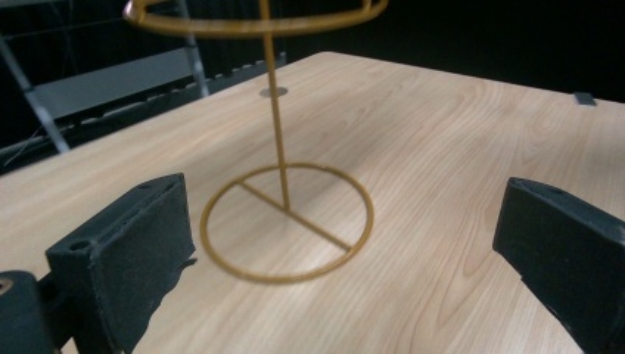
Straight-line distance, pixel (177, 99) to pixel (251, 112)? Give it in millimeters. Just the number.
1876
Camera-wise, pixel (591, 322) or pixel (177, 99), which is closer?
pixel (591, 322)
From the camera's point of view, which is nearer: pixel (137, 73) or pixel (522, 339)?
pixel (522, 339)
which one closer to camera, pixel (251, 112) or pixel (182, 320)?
pixel (182, 320)
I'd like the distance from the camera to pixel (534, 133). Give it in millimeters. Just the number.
399
